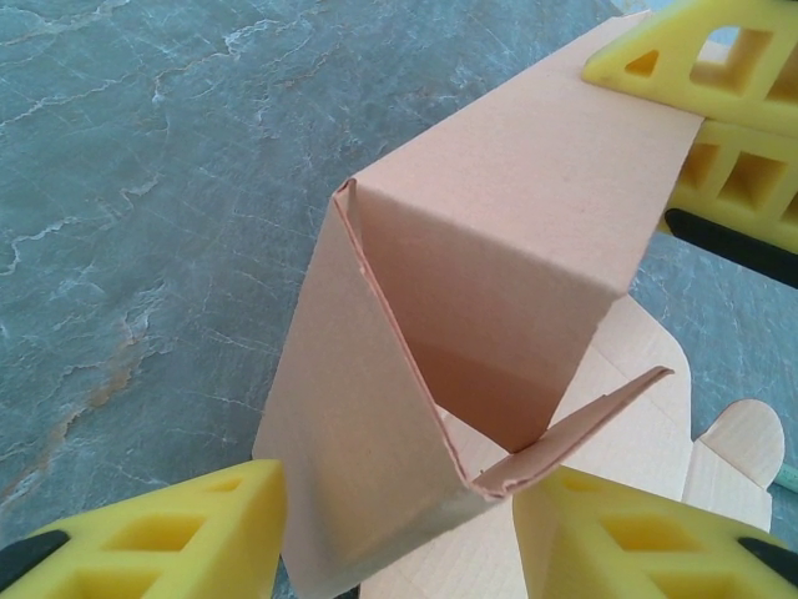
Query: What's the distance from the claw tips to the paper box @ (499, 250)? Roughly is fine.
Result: ~5 cm
